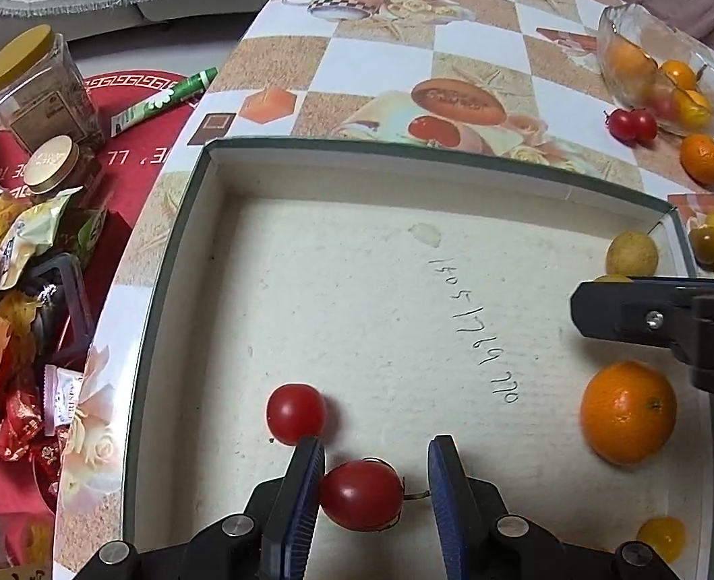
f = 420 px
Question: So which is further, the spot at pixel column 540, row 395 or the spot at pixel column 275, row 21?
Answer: The spot at pixel column 275, row 21

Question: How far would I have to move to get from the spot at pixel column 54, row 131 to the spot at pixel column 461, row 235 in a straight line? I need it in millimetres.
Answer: 489 mm

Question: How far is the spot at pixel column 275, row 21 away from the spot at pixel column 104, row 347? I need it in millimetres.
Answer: 242 mm

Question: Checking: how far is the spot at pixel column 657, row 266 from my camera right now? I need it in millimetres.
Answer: 162 mm

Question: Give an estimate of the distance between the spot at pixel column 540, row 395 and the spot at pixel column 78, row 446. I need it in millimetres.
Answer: 188 mm

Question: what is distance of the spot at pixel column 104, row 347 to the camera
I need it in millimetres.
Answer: 153 mm

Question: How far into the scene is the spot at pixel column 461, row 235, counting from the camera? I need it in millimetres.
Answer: 173 mm

